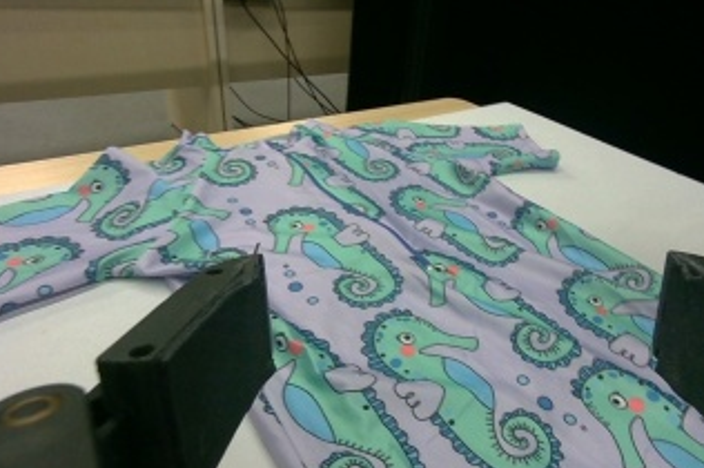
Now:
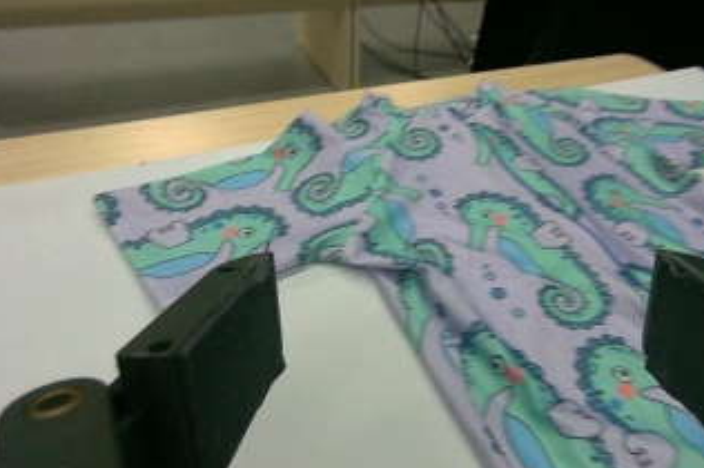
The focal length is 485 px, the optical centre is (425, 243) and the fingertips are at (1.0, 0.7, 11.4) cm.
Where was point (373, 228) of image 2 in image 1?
[171, 243]
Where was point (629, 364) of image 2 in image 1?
[413, 330]
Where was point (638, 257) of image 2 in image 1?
[432, 245]
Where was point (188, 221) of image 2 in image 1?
out of view
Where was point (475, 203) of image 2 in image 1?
[285, 217]
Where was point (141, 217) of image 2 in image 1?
out of view
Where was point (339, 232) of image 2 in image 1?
[134, 249]
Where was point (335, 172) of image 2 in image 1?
[141, 200]
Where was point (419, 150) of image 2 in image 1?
[234, 177]
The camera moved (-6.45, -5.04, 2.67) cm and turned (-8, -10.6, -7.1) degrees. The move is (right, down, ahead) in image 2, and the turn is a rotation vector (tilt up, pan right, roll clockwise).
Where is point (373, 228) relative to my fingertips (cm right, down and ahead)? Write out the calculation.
Same point in image 1: (171, 243)
Lens distortion: small
Corrected for the turn = (171, 243) rotated by (8, 10.6, 7.1) degrees = (280, 153)
Disparity in x = 280 - 373 = -93 px
Pixels from centre = 280 - 425 = -145 px
Depth = (focal length * move right - pixels from centre * move ahead) / disparity = (485 * (-6.45) - (-145) * 2.67) / (-93) = (-3128.25 - (-387.15)) / (-93) = -2741.1 / (-93) = 29.5 cm
Right of the camera = (x - centre x) * depth / focal length = (373 - 425) * 29.5 / 485 = -3.2 cm
Down from the camera = (y - centre y) * depth / focal length = (228 - 243) * 29.5 / 485 = -0.9 cm
Offset = (right, down, depth) - fingertips = (-3.2, -0.9, 29.5) - (1.0, 0.7, 11.4) = (-4.2, -1.6, 18.1) cm
Is that point where the fingertips would close? no
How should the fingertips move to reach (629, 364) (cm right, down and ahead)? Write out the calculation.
Same point in image 1: (413, 330)
Lens distortion: small
Corrected for the turn = (413, 330) rotated by (8, 10.6, 7.1) degrees = (496, 265)
Disparity in x = 496 - 629 = -133 px
Pixels from centre = 496 - 425 = 71 px
Depth = (focal length * move right - pixels from centre * move ahead) / disparity = (485 * (-6.45) - 71 * 2.67) / (-133) = (-3128.25 - 189.57) / (-133) = -3317.82 / (-133) = 24.9 cm
Right of the camera = (x - centre x) * depth / focal length = (629 - 425) * 24.9 / 485 = 10.5 cm
Down from the camera = (y - centre y) * depth / focal length = (364 - 243) * 24.9 / 485 = 6.2 cm
Offset = (right, down, depth) - fingertips = (10.5, 6.2, 24.9) - (1.0, 0.7, 11.4) = (9.5, 5.5, 13.5) cm
Is that point where the fingertips would close? no
